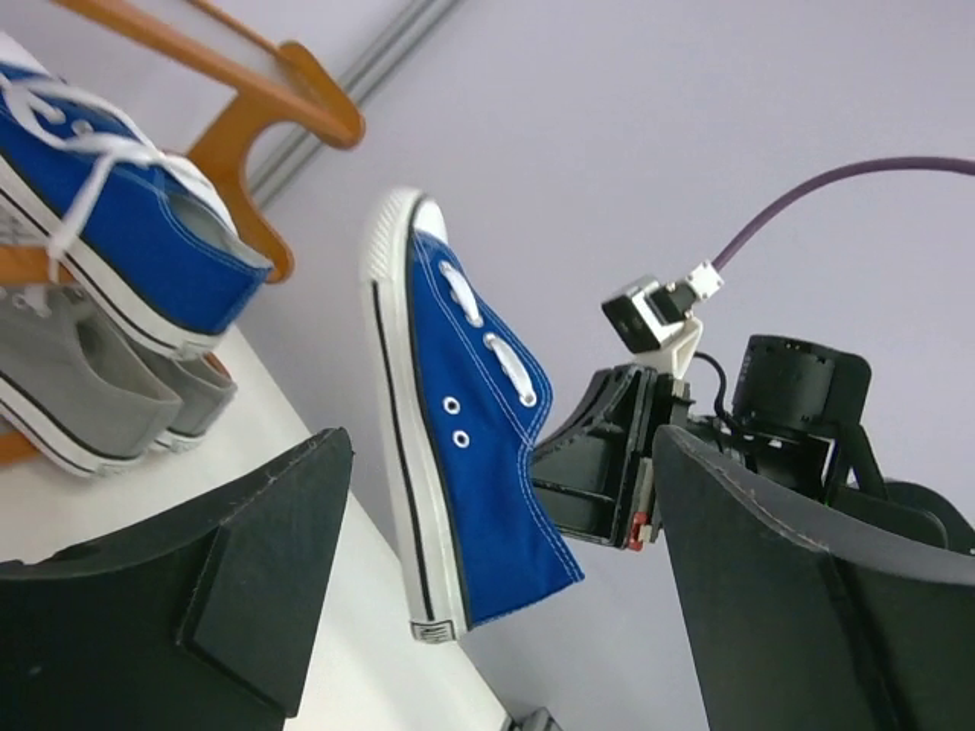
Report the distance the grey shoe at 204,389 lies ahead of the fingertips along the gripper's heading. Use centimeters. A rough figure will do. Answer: 20 centimeters
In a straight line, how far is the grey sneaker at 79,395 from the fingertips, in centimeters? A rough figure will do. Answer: 37 centimeters
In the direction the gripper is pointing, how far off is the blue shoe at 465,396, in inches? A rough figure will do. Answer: 3 inches
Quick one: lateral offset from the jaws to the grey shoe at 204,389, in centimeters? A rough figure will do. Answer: left by 23 centimeters
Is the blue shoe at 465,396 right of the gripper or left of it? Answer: left
